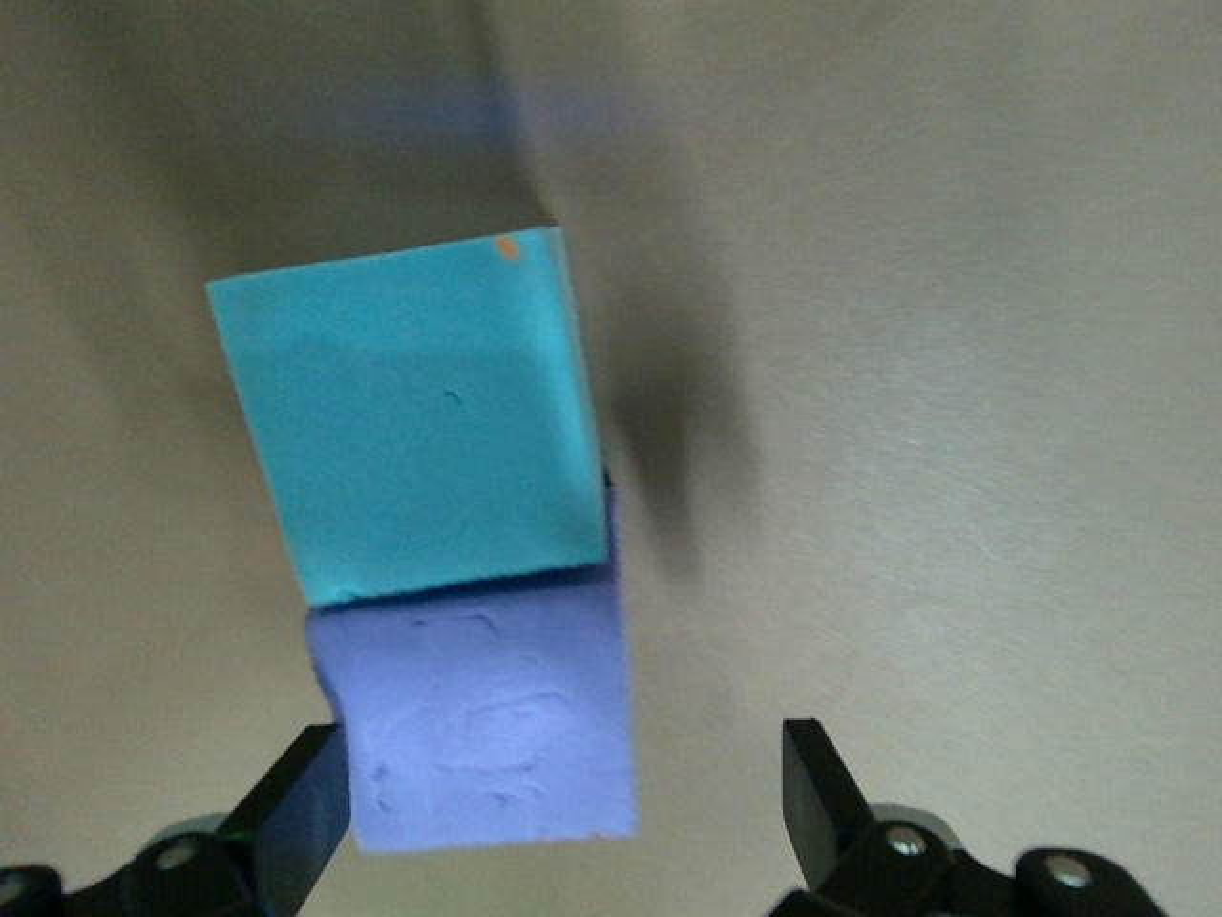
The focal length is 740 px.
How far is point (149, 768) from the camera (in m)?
0.240
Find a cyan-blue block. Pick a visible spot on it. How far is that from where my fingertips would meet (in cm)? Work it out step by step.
Where the fingertips would meet: pixel (566, 730), depth ~ 16.4 cm
Cyan-blue block: pixel (413, 390), depth ~ 12.9 cm
Ahead = object depth - fingertip depth = 12.9 - 16.4 = -3.5 cm
Right of the fingertips ~ -2.5 cm
Down from the fingertips ~ -7.2 cm
Distance = sqrt(ahead**2 + right**2 + down**2) = sqrt((-3.5)**2 + (-2.5)**2 + (-7.2)**2) = 8.4 cm
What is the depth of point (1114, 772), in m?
0.213
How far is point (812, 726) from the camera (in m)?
0.141
